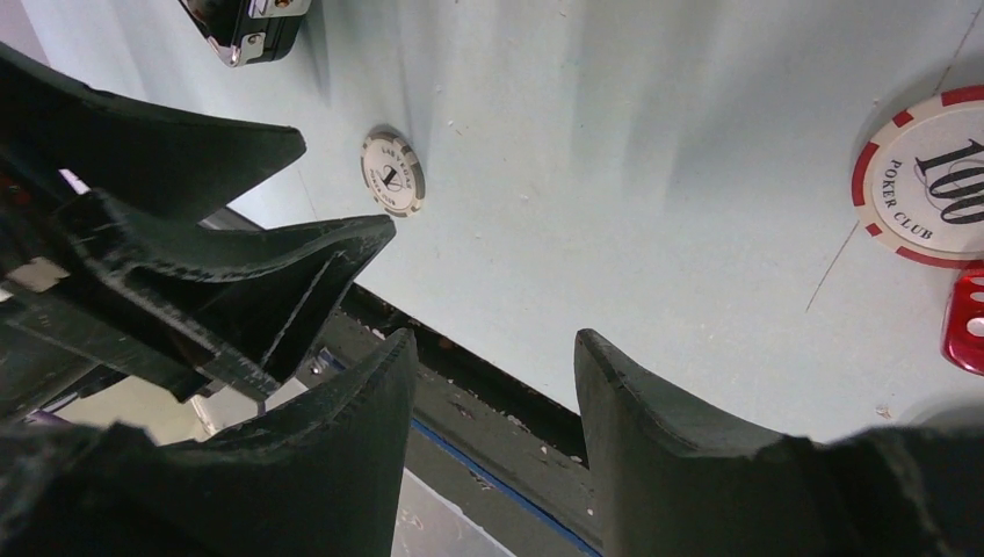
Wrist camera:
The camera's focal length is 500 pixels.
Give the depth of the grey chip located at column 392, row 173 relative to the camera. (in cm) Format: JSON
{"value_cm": 22.8}

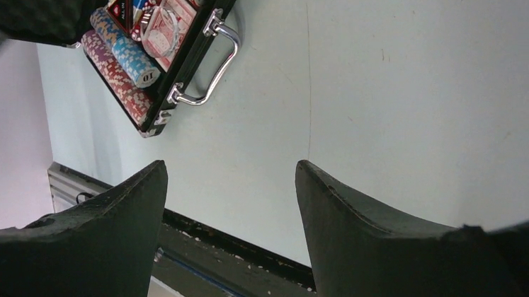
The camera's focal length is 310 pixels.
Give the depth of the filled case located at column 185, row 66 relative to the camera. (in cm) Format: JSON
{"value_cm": 36.5}

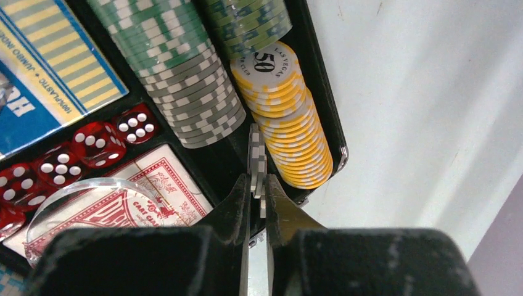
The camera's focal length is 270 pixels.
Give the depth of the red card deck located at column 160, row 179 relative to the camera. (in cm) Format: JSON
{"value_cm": 15.1}

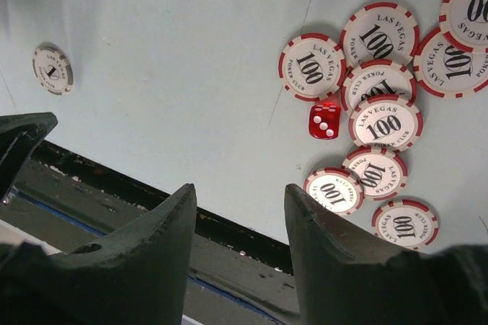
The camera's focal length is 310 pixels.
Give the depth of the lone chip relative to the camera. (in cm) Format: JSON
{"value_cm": 25.9}

